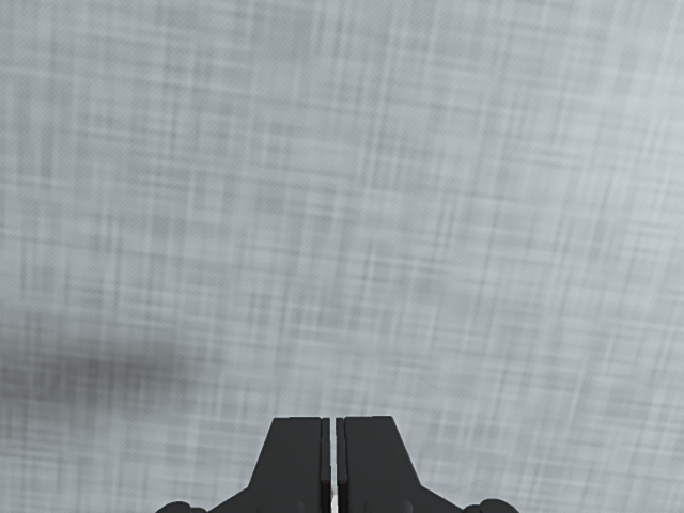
<question>Find the depth of the point at column 139, row 43. Measure in mm. Use a full sentence.</question>
<answer>The distance from the camera to the point at column 139, row 43 comes out to 132 mm.</answer>
<question>So how far away from us is the point at column 124, row 191 in this picture, in mm? Use a full sentence.</question>
<answer>The camera is separated from the point at column 124, row 191 by 139 mm.</answer>
<question>Compute the depth difference, the point at column 622, row 304 minus the point at column 257, row 45. Measure in mm. Use a full sentence.</question>
<answer>The camera's distance to the point at column 622, row 304 is greater than its distance to the point at column 257, row 45 by 21 mm.</answer>
<question>Estimate depth: the point at column 353, row 343. Measure in mm. Use a full sentence.</question>
<answer>The distance from the camera to the point at column 353, row 343 is 152 mm.</answer>
<question>If I'm looking through this camera, how far away is the point at column 389, row 309, in mm? Use a full sentence.</question>
<answer>Along the camera's viewing axis, the point at column 389, row 309 is 151 mm out.</answer>
